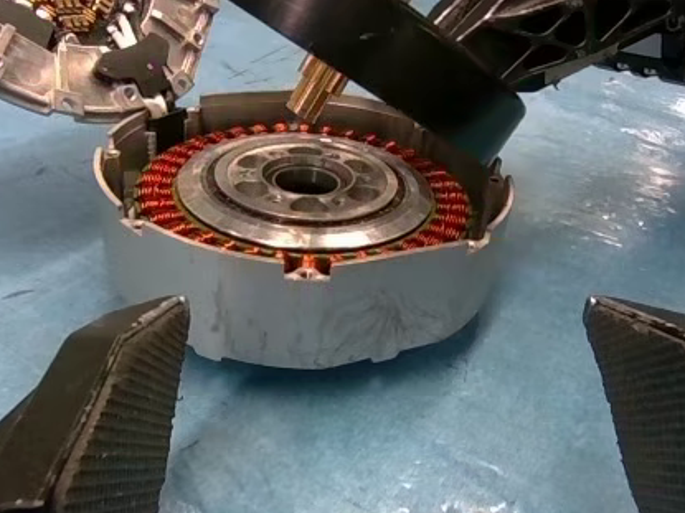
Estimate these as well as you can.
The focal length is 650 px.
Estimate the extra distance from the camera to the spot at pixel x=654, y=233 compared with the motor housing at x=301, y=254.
3.2 inches

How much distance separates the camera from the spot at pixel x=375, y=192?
6.1 inches

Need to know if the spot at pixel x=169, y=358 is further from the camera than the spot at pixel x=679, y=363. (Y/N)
Y

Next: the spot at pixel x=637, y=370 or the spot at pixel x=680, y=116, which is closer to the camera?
the spot at pixel x=637, y=370

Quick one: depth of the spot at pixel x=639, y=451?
3.5 inches

